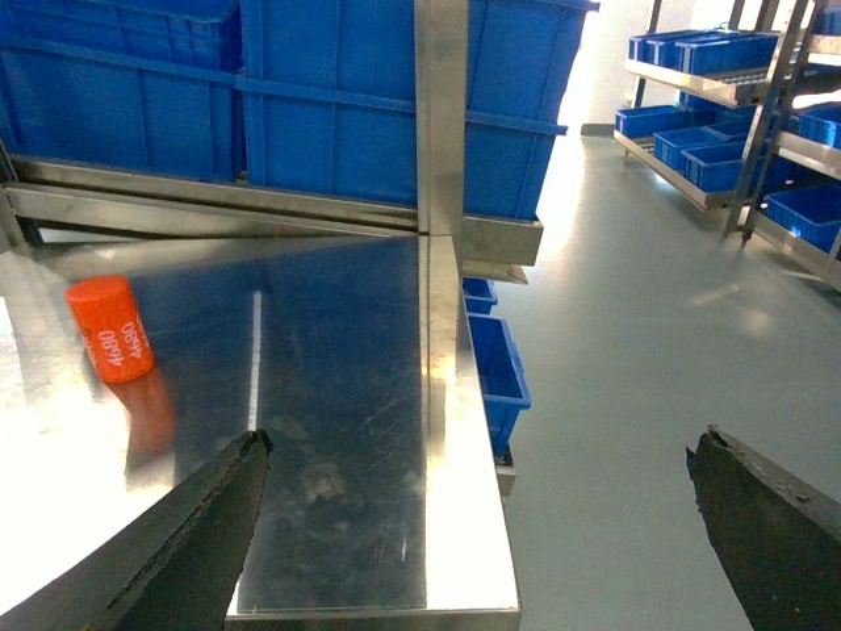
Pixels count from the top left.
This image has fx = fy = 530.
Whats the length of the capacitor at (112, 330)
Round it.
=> 4in
